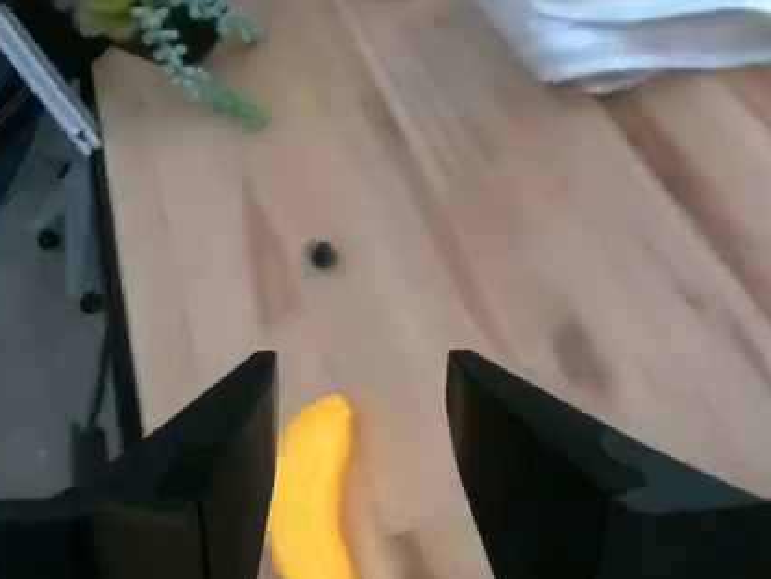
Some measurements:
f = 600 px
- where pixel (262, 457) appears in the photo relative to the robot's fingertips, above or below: below
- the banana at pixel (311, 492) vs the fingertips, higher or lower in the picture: lower
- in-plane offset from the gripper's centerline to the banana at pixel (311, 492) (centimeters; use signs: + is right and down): [-1.2, 13.5]
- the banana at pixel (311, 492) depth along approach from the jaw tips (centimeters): 12.5
